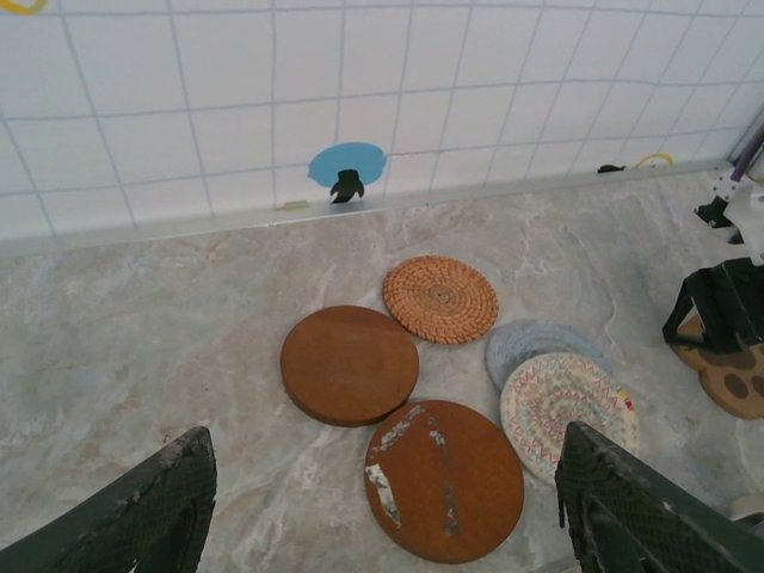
How wide is the brown coaster at (349, 358) from the gripper's point of view? Tell me briefly.
=> Approximately 10.8 cm.
Depth check: which is nearer the camera, the brown coaster at (349, 358) or the round wooden coaster at (444, 474)? Tell me briefly.
=> The round wooden coaster, I think.
Please determine how far apart the round wooden coaster at (444, 474) and the brown coaster at (349, 358) are. Tell me briefly.
=> About 11.3 cm apart.
